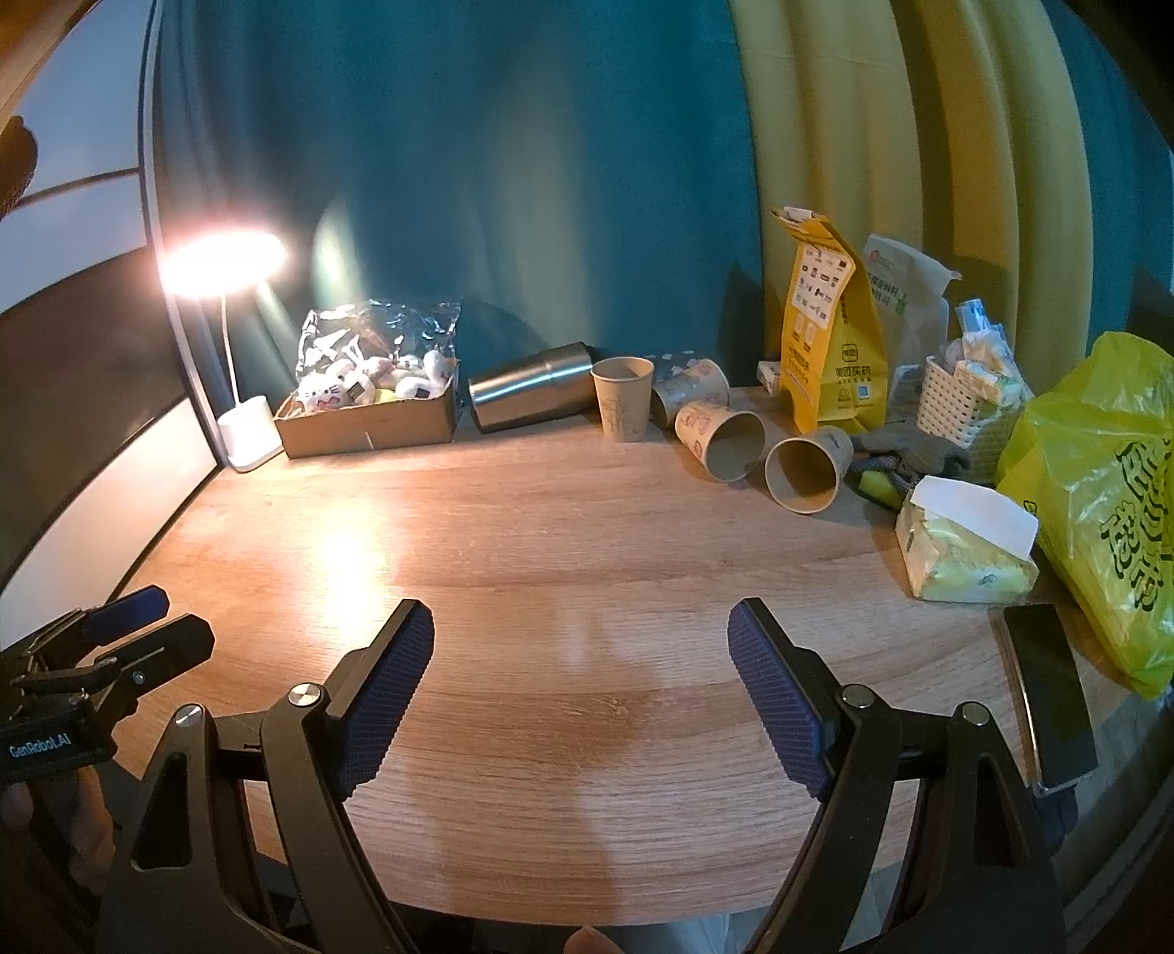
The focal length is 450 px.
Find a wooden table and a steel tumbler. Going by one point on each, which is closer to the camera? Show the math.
Wooden table: at (551, 557), depth ≈ 37.0 cm
Steel tumbler: at (531, 386), depth ≈ 53.5 cm
Compare the depths: 37.0 < 53.5
Closer to the camera: wooden table
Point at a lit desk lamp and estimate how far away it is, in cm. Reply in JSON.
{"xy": [245, 434], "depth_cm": 52.7}
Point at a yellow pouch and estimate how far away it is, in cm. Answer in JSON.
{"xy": [829, 344], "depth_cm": 39.1}
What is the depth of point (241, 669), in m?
0.266
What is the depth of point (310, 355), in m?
0.512
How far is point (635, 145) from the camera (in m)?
0.447
